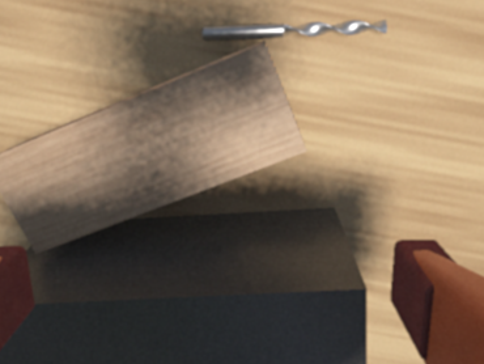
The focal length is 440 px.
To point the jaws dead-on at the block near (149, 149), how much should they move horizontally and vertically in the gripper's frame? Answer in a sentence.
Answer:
To aim the arm at the block near (149, 149), jog it 20 mm left and 22 mm up.
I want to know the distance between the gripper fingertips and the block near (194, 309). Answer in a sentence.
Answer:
The block near (194, 309) is located 18 mm from the end effector's fingertips.
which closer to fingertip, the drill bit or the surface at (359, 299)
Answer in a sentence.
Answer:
Of the surface at (359, 299) and the drill bit, the fingertips are closer to the surface at (359, 299).
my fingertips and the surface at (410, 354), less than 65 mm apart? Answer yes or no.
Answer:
No
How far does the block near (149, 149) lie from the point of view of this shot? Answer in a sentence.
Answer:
From the viewpoint of this photo, the block near (149, 149) is 129 mm away.
